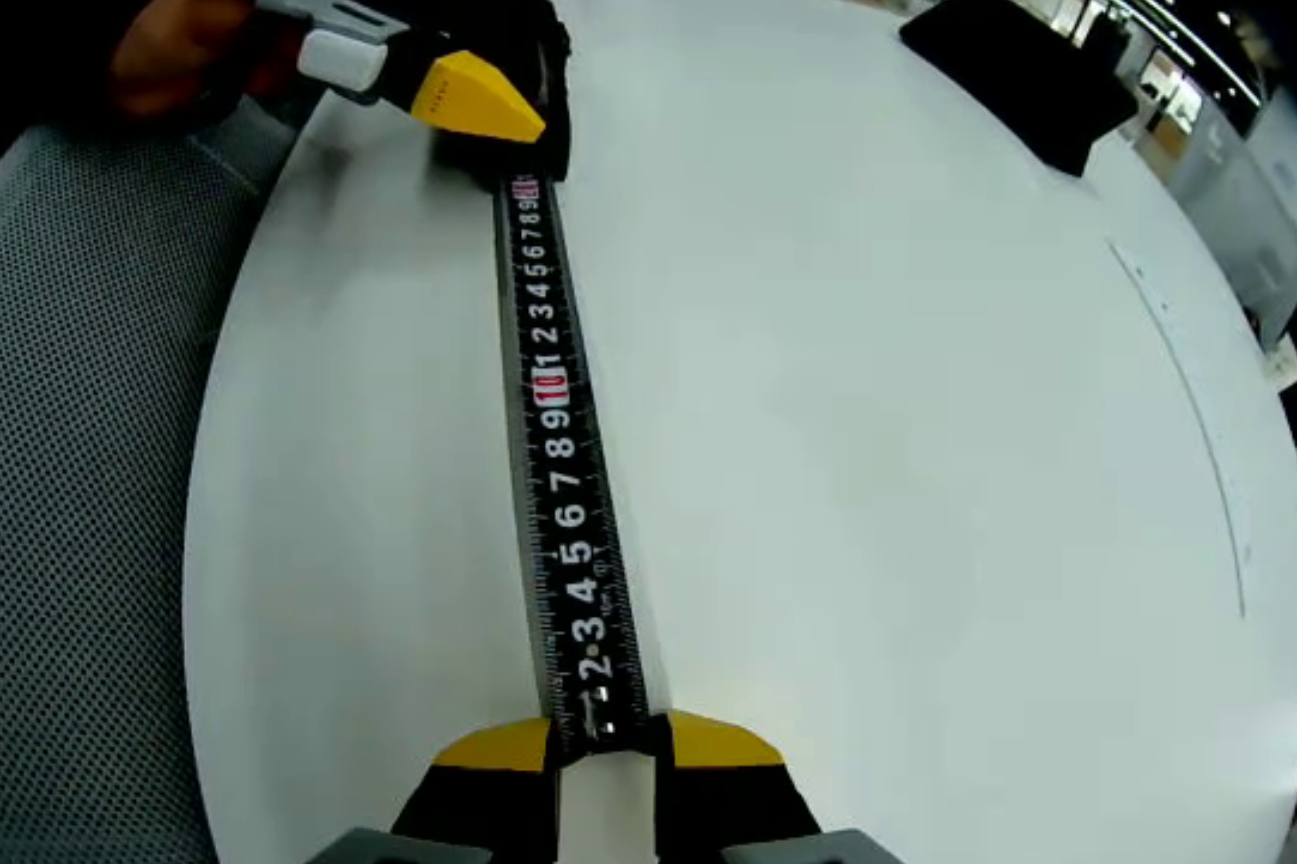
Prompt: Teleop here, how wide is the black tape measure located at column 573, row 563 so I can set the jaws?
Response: 0.023 m.

